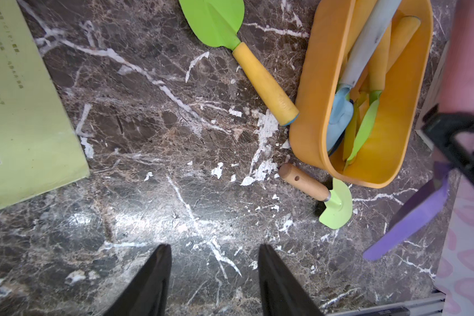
**In the camera image, which one lacks the other on its right side: the loose shovel at (231, 40) or the trowel at (304, 184)?**
the trowel

**Spin the picture half a turn in its own plane. Which side of the loose shovel at (231, 40) is the trowel at (304, 184) on then, left or right?**
left

